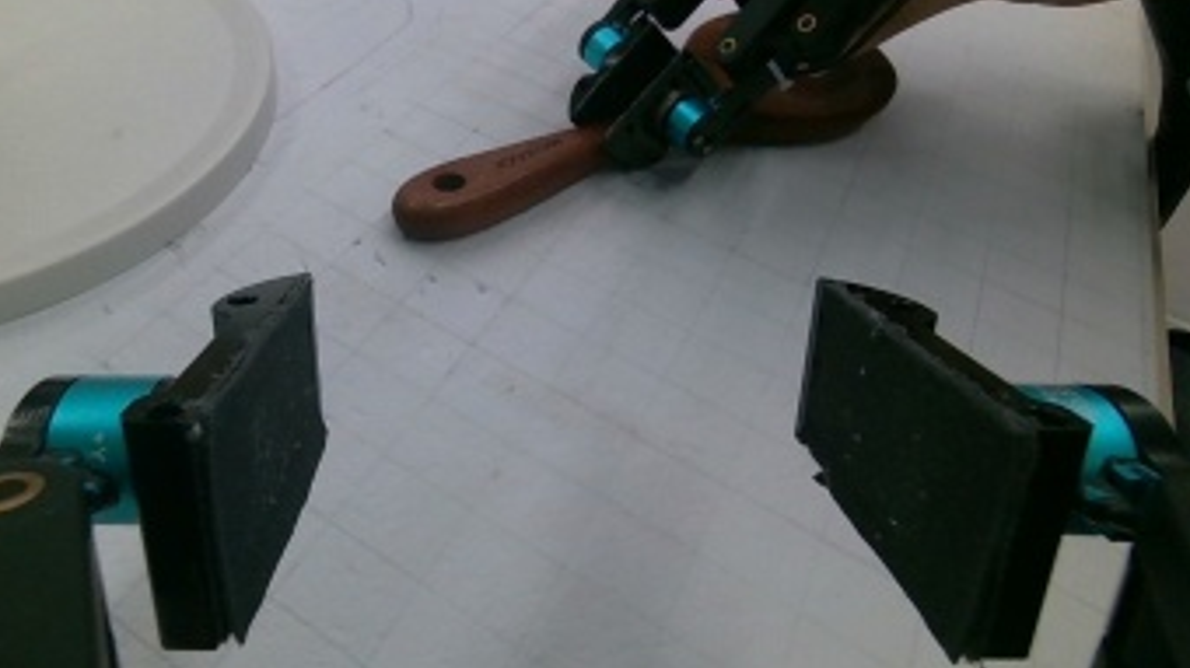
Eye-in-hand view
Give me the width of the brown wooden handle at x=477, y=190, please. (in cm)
2 cm
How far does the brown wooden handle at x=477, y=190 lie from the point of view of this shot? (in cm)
22 cm
